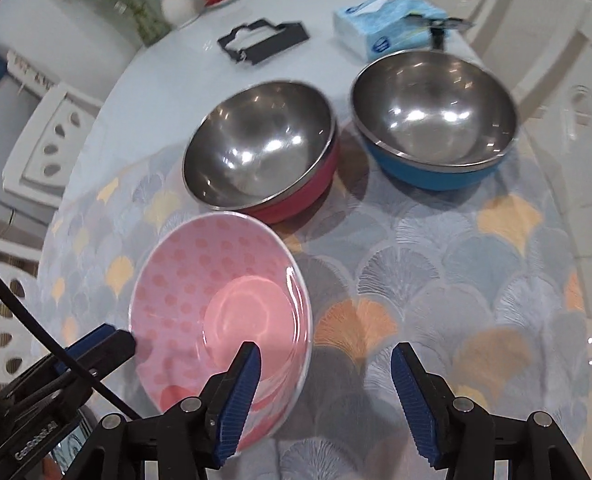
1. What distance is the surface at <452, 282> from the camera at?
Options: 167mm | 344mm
167mm
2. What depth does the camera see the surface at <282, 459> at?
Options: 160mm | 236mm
160mm
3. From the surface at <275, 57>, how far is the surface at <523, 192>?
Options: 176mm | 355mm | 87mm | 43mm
355mm
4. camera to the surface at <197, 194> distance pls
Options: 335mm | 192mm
192mm
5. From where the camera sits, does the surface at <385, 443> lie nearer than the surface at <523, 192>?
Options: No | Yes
Yes
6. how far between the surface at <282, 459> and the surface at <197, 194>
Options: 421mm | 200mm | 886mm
200mm
